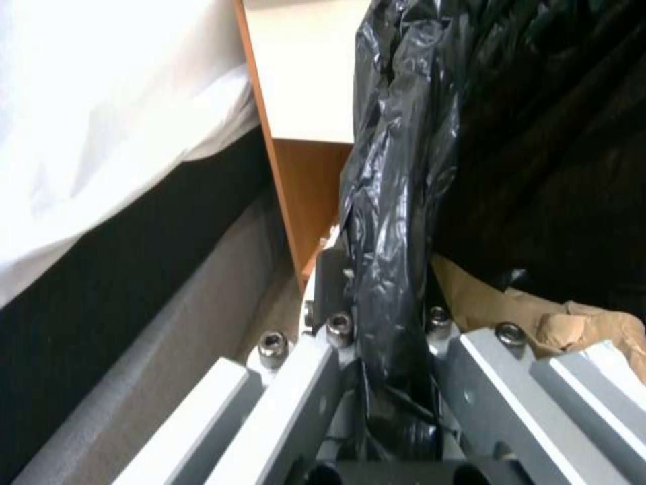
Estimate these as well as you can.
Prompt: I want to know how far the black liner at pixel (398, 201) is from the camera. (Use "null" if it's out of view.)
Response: 8.2 centimetres

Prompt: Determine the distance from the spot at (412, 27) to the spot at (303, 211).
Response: 49.6 centimetres

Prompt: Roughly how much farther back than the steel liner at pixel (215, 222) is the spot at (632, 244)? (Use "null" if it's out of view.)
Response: null

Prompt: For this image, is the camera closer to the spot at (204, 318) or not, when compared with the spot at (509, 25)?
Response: no

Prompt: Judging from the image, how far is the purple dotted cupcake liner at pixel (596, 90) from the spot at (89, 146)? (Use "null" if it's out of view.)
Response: null

